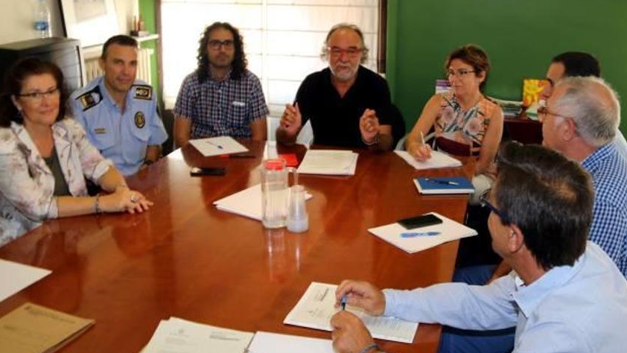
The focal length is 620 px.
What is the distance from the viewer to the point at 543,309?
1207 mm

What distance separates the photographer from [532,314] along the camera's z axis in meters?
1.25

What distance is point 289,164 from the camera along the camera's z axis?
8.60 ft

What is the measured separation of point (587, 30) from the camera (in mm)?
4073

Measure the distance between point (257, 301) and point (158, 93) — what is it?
373 cm

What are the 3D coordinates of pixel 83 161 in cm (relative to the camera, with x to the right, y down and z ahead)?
(-90, -6, 244)

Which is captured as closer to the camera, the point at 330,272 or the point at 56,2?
the point at 330,272

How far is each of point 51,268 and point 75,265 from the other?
0.06 metres

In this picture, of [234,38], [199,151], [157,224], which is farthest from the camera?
[234,38]

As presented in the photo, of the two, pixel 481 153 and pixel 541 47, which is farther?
pixel 541 47

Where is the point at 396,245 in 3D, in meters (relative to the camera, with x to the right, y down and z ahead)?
(0.24, 0.20, 1.83)

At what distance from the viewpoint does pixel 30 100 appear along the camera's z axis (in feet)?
7.22

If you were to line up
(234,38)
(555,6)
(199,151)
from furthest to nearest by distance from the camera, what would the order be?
(555,6)
(234,38)
(199,151)

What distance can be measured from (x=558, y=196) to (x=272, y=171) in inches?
39.7

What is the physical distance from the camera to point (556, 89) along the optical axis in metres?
2.12

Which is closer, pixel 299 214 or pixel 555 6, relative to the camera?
pixel 299 214

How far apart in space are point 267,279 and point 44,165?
1032 millimetres

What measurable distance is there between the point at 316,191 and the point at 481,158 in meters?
1.05

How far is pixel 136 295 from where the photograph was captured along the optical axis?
152 centimetres

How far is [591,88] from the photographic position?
80.1 inches

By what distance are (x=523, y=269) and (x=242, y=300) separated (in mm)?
656

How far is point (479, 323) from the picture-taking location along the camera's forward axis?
1.57 m

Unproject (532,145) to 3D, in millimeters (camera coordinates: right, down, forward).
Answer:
(507, -72, 1438)
